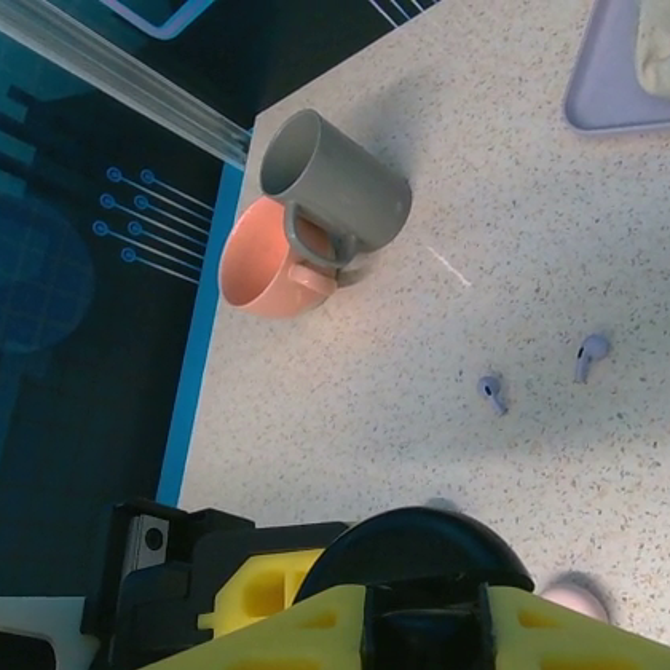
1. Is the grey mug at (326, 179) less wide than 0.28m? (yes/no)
yes
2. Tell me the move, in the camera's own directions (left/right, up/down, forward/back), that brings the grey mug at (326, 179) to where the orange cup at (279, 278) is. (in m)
left 0.048, down 0.072 and forward 0.046
